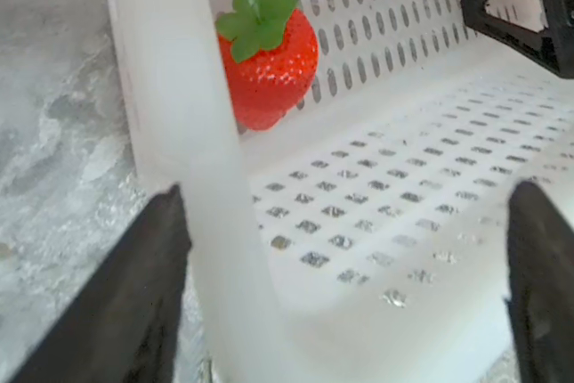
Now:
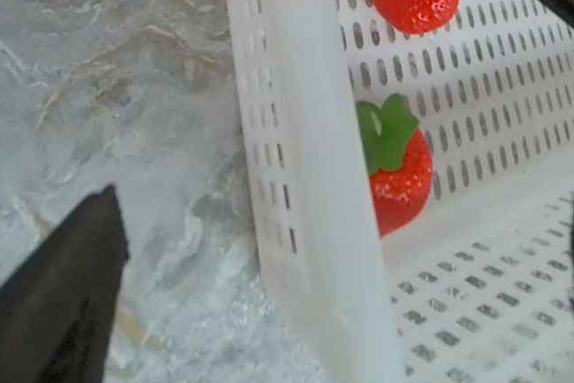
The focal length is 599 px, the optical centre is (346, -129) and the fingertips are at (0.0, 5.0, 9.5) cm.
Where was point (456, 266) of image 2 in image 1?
[348, 153]
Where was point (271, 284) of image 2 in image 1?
[145, 183]
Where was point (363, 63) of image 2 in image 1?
out of view
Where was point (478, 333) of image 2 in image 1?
[365, 204]
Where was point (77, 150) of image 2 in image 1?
out of view
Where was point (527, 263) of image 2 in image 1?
[419, 142]
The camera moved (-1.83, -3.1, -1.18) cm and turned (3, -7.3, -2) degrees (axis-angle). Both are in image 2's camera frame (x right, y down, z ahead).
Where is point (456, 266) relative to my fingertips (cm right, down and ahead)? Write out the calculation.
Same point in image 1: (348, 153)
Lens distortion: small, but non-square pixels can throw off triangulation
Estimated depth ≈ 22.8 cm
Right of the camera ≈ 4.2 cm
Down from the camera ≈ 14.1 cm
Offset = (right, down, depth) − fingertips = (4.2, 14.1, 22.8) − (0.0, 5.0, 9.5) = (4.2, 9.1, 13.3) cm
Between the fingers? no
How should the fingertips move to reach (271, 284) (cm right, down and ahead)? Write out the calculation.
Same point in image 1: (145, 183)
Lens distortion: small, but non-square pixels can throw off triangulation
Estimated depth ≈ 19.5 cm
Right of the camera ≈ -2.4 cm
Down from the camera ≈ 12.6 cm
Offset = (right, down, depth) − fingertips = (-2.4, 12.6, 19.5) − (0.0, 5.0, 9.5) = (-2.4, 7.6, 10.0) cm
Between the fingers? no
